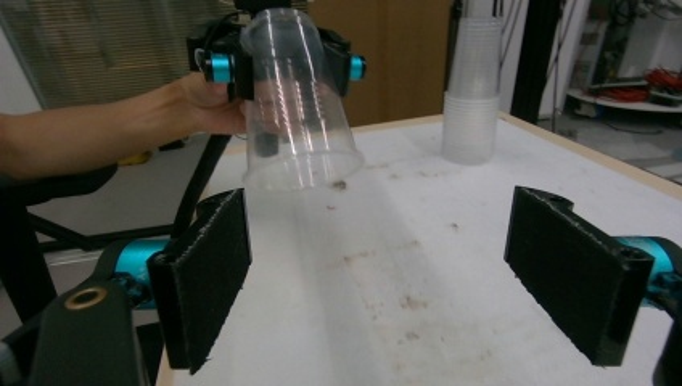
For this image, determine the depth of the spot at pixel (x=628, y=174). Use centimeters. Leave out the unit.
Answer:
45.4
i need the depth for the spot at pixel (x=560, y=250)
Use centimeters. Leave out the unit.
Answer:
8.0
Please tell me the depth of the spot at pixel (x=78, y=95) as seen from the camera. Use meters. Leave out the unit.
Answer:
2.300
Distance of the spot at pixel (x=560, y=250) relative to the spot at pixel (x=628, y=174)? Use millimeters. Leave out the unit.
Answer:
497
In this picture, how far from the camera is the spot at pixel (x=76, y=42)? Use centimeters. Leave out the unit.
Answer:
217.6
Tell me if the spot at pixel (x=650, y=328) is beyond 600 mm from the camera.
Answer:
Nope
